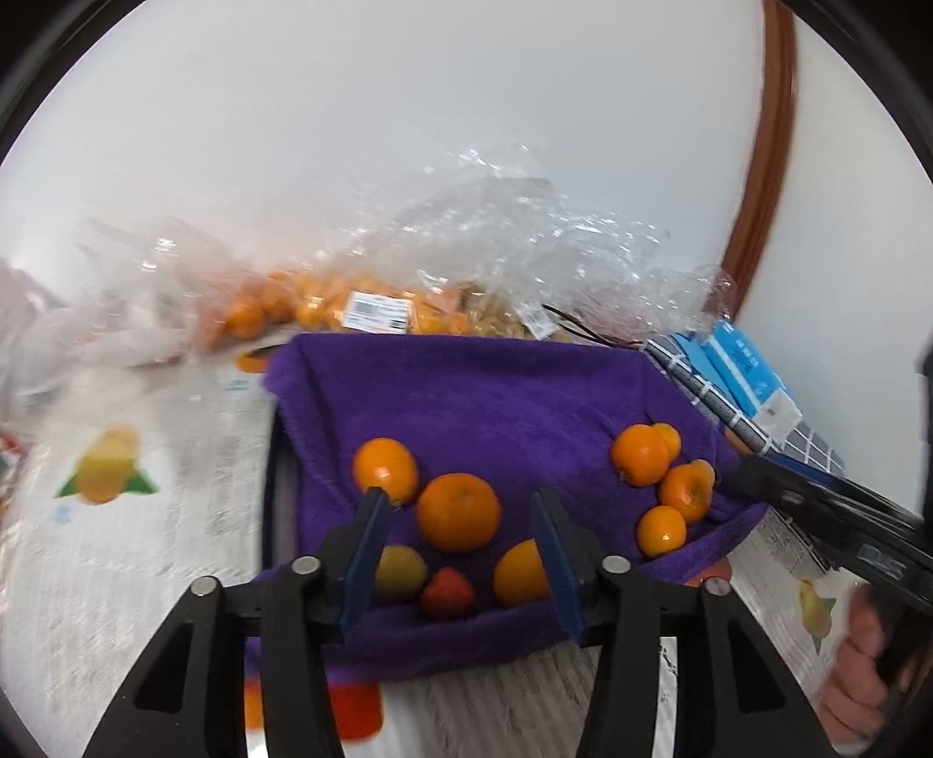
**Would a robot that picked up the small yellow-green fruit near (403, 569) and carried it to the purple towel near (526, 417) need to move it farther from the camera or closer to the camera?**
farther

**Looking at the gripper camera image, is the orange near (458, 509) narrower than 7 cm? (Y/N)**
Y

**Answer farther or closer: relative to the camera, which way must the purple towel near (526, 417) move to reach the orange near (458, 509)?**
closer

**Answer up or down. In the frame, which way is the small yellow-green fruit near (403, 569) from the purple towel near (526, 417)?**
down

